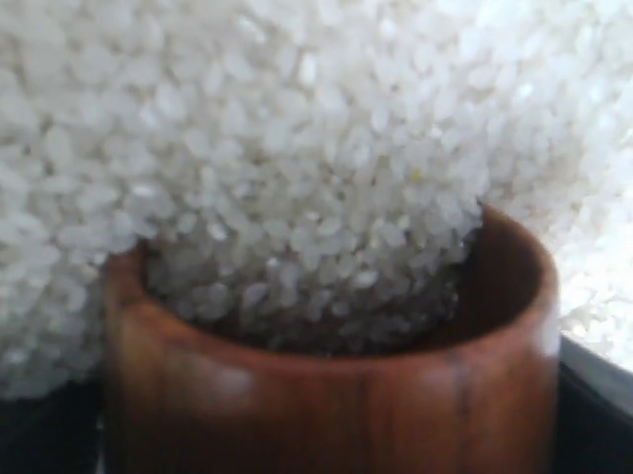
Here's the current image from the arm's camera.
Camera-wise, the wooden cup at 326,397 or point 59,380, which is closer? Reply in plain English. Out of the wooden cup at 326,397 and point 59,380, closest to the camera is the wooden cup at 326,397.
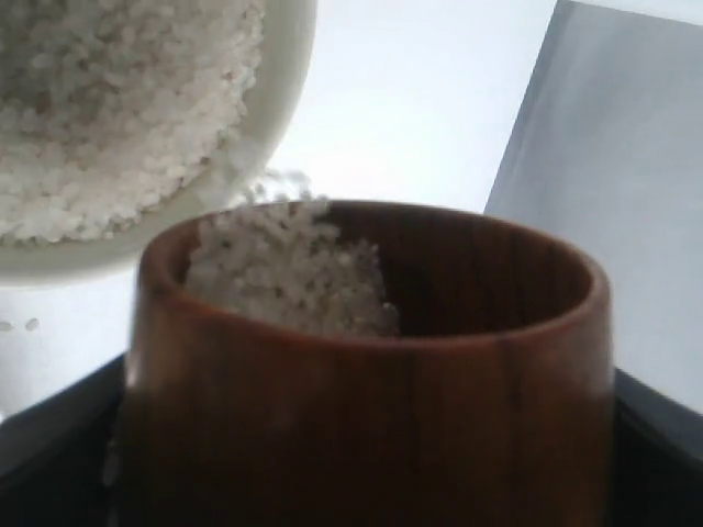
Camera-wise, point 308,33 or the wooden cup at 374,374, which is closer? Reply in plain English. Out of point 308,33 and the wooden cup at 374,374, closest to the camera is the wooden cup at 374,374.
